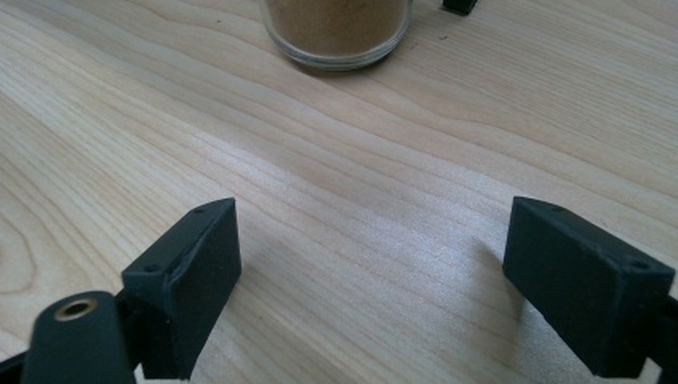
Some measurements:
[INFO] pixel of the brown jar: (336, 28)
